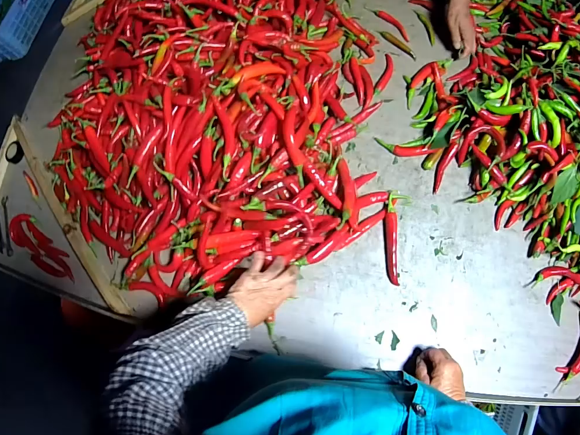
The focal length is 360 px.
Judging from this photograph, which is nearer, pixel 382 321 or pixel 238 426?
pixel 238 426

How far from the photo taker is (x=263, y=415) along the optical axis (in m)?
0.262

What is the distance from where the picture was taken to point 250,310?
20.79 inches

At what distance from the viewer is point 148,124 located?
627mm

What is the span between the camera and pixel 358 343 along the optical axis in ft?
1.960

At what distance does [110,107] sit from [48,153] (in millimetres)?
232

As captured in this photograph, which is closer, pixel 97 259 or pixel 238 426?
pixel 238 426

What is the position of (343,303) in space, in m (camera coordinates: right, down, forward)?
(0.096, 0.149, 0.616)

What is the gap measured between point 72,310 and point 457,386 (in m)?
1.038

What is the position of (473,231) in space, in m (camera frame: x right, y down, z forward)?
(0.356, 0.023, 0.628)

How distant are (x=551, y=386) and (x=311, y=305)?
1.787 ft

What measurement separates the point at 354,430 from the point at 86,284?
638 millimetres

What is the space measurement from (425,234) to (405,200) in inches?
2.89

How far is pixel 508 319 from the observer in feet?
1.897

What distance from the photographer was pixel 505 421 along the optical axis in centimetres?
100.5

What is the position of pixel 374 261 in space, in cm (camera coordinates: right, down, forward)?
(15.2, 7.8, 63.1)

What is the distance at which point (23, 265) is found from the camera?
2.183ft

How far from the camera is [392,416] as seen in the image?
9.68 inches

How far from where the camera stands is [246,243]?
596 millimetres

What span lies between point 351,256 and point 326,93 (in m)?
0.316
